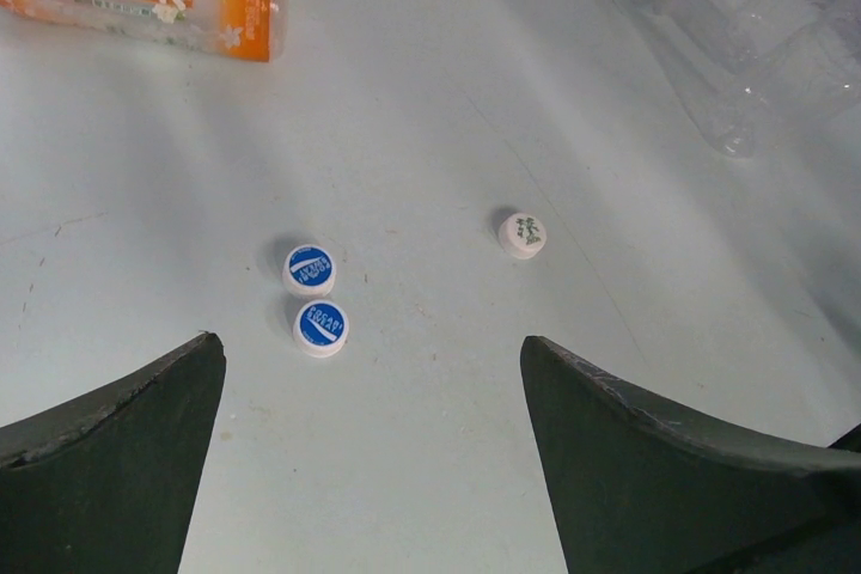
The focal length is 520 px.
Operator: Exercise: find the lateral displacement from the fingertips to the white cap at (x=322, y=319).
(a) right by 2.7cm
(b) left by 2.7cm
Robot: (b)
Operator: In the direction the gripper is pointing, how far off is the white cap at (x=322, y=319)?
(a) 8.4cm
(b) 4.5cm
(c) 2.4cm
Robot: (a)
